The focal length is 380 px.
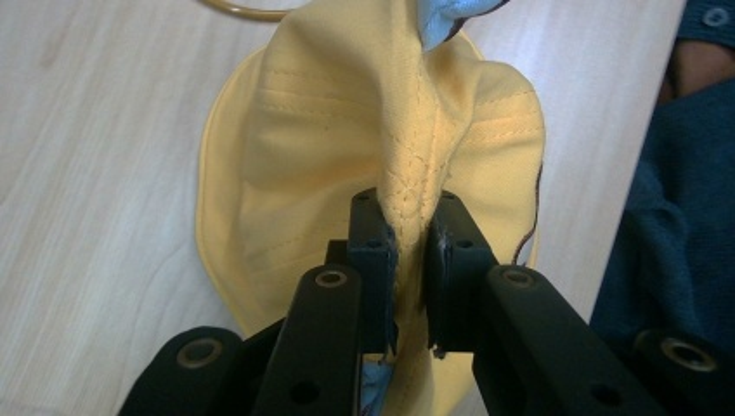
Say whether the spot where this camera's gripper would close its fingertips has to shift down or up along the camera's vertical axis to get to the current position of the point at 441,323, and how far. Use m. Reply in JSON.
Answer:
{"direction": "down", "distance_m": 0.017}

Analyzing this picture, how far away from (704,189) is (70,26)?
0.399m

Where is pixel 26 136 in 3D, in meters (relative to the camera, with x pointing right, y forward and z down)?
(-0.196, 0.215, -0.042)

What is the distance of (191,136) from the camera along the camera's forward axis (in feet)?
0.714

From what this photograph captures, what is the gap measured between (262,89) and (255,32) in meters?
0.114

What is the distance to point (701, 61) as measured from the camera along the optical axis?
250 mm

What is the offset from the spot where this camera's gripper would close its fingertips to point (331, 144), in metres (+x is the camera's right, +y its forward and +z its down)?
(-0.022, 0.015, -0.029)

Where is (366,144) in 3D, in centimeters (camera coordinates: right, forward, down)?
(0.0, 12.3, -2.1)

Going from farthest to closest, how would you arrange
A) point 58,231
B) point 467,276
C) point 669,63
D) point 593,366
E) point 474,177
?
point 669,63, point 58,231, point 474,177, point 467,276, point 593,366

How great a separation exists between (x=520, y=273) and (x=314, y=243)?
75 millimetres

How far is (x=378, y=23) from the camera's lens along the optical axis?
3.68 inches

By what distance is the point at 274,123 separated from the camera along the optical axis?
13.3 cm

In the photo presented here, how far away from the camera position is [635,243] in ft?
0.825

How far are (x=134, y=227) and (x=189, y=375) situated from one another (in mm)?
196

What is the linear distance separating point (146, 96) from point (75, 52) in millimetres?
48

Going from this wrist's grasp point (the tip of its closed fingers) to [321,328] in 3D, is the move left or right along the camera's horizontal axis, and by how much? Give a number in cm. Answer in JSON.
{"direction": "left", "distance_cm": 1.7}

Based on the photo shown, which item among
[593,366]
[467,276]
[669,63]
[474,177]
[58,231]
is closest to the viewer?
[593,366]

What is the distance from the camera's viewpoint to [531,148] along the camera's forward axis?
5.20 inches

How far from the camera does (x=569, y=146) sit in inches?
8.93

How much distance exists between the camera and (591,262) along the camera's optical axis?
22.5cm

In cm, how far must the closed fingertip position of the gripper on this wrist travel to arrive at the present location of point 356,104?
4.2

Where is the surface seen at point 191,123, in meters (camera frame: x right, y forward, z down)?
(-0.102, 0.218, -0.049)

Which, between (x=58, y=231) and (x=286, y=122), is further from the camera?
(x=58, y=231)

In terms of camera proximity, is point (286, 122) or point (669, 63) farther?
point (669, 63)

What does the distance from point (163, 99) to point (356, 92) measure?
0.159 meters

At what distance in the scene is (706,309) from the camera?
0.240 m

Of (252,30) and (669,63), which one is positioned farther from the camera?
(669,63)
